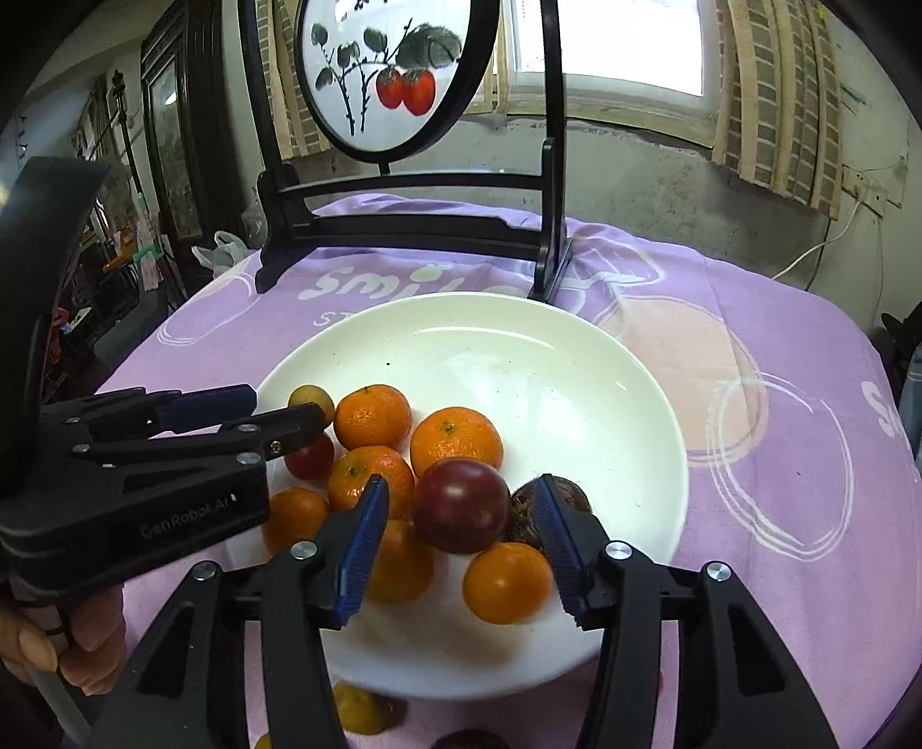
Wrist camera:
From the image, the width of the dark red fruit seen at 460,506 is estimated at 4 centimeters.
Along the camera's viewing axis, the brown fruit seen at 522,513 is 15 centimeters out.
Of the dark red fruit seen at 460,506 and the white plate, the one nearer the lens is the dark red fruit.
